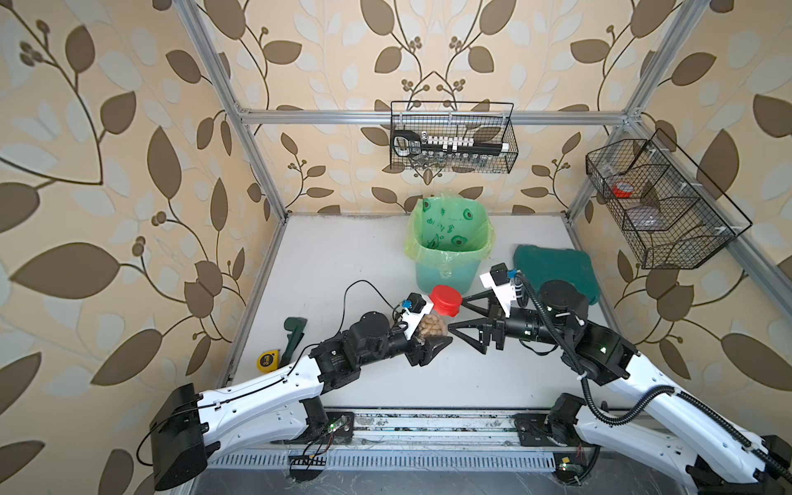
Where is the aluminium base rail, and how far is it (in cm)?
(500, 429), 76.1 cm
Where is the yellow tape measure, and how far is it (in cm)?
(267, 360), 84.2 cm
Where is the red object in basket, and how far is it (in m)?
(621, 189), 0.817 m
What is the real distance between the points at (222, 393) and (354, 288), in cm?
28.0
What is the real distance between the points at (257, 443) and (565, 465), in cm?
69.1
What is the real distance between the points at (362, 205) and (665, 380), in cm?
102.4
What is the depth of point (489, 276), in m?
0.55
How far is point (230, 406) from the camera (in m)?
0.45
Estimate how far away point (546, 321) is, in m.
0.43
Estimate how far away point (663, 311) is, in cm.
83.7
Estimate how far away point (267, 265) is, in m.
1.14
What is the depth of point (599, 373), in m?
0.47
